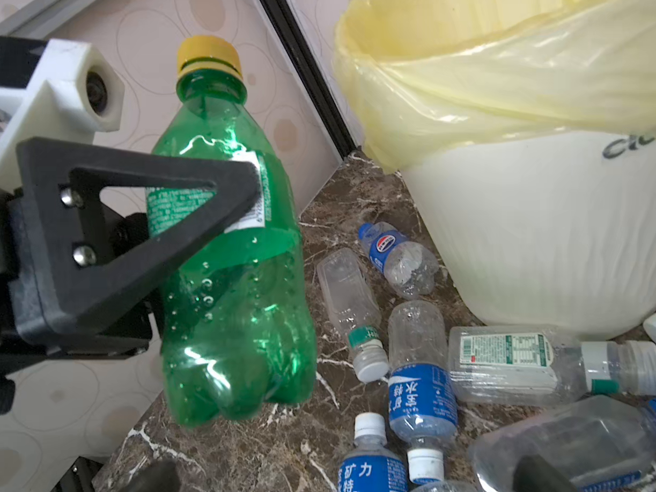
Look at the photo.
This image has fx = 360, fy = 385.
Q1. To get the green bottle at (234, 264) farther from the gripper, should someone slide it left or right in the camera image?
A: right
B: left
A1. B: left

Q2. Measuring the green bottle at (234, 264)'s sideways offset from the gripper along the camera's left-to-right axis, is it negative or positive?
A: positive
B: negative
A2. B: negative

